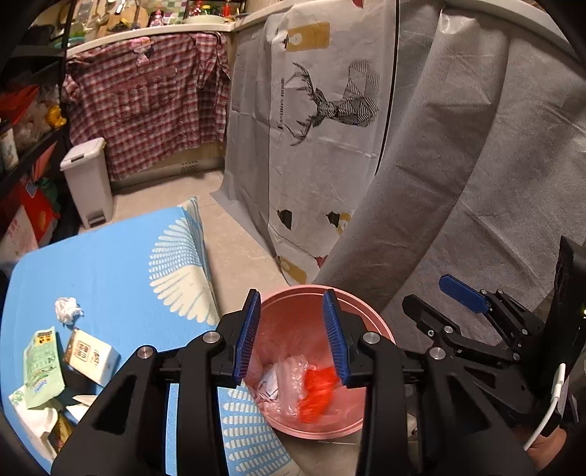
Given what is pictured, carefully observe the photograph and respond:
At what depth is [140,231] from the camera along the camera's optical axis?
345mm

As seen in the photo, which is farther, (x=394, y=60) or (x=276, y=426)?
(x=394, y=60)

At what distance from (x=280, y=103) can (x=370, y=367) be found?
1.652 ft

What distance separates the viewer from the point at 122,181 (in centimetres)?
90.4

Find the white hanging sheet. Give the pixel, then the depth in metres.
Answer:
[322,109], 0.364 metres

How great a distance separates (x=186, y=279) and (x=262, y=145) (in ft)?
1.460

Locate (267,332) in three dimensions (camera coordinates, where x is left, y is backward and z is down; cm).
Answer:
(4.7, -38.2, 17.1)

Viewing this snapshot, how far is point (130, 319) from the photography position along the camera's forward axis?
0.227 metres

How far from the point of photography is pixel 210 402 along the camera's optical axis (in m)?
0.049

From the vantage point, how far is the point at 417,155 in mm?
246

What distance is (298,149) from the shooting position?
457mm

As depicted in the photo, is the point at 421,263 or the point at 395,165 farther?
the point at 421,263

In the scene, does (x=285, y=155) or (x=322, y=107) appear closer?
(x=322, y=107)

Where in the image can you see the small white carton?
(91, 357)

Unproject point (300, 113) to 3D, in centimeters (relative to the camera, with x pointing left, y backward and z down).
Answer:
(-1.4, -40.4, -25.0)

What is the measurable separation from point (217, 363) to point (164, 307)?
241 millimetres

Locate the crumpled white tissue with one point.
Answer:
(66, 309)

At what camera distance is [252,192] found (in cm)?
79.5

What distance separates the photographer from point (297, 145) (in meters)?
0.454

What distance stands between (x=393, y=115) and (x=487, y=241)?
0.228 meters
